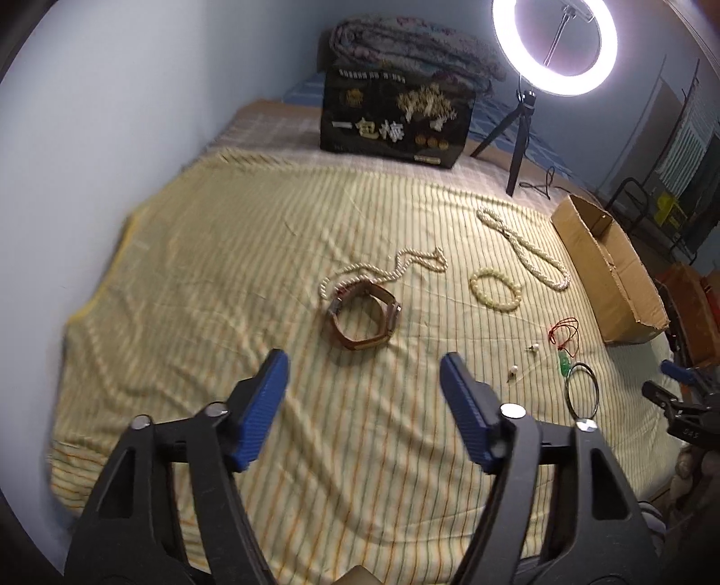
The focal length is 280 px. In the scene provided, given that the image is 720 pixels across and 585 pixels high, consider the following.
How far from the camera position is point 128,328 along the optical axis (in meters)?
0.187

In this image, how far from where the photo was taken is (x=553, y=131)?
135.7cm

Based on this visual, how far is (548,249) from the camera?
35.6cm

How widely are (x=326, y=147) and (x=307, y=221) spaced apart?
188mm

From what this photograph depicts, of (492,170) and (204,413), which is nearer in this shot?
(204,413)

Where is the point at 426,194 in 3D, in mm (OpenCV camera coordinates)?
(93, -127, 369)

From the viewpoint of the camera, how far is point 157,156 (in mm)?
270

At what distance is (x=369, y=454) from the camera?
0.175 metres

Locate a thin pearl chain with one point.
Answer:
(380,274)

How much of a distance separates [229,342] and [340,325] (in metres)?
0.095

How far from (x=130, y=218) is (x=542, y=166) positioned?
3.102 feet

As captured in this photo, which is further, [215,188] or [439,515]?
[215,188]

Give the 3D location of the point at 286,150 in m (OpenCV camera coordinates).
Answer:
(-0.117, -0.211, 0.390)

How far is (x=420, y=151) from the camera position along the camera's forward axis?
412mm

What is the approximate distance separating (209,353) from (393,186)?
1.010 feet

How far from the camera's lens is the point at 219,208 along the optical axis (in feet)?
0.939

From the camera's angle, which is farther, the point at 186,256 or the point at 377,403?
the point at 186,256

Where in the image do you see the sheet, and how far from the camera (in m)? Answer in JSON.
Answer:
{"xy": [225, 279], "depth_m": 0.237}

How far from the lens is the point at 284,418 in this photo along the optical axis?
18.0 cm
